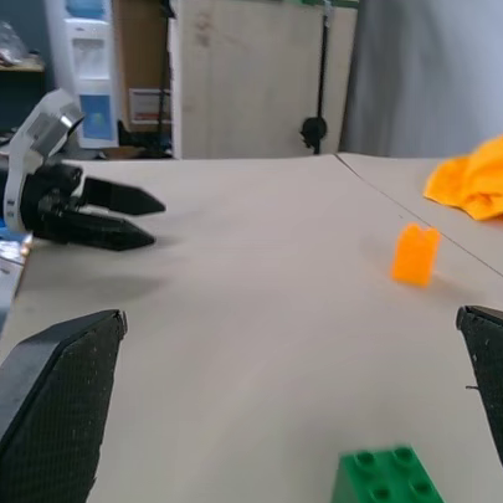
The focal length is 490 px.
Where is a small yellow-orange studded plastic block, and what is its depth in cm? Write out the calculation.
Position in the image: (417, 244)
Edges: (409, 282), (421, 229)
Size in the image = sqrt((421 - 409)^2 + (282 - 229)^2) = 54 px
Real size ≈ 4.6 cm
Distance from the camera = focal length * real size / size in the image = 490 * 4.6 / 54 = 41.7 cm
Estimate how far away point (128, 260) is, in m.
0.404
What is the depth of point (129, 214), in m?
0.454
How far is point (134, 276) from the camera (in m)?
0.382
